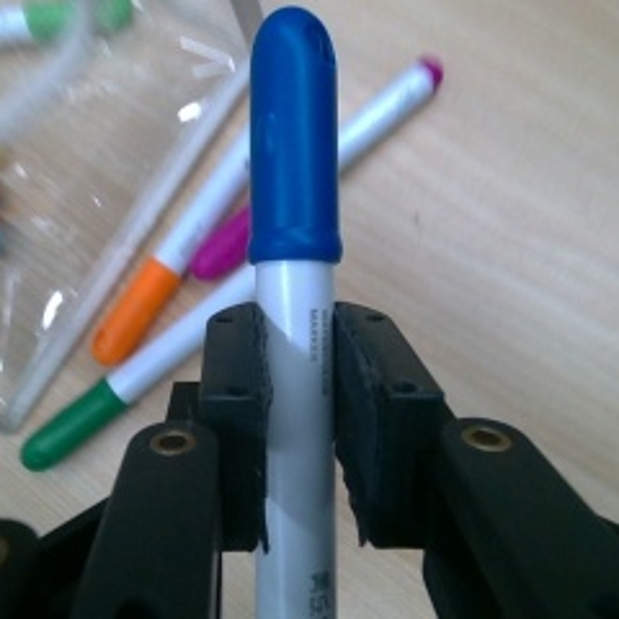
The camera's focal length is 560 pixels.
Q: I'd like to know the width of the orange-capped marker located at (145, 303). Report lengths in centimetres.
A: 1.7 centimetres
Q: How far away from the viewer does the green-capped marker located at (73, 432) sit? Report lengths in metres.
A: 0.220 metres
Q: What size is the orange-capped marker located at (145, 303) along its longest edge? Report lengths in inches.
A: 1.9 inches
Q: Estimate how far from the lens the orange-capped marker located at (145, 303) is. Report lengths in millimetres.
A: 228 millimetres
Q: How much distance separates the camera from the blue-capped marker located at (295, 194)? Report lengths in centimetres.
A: 10.4 centimetres
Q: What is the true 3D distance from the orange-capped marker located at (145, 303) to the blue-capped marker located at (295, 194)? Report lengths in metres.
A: 0.135 metres
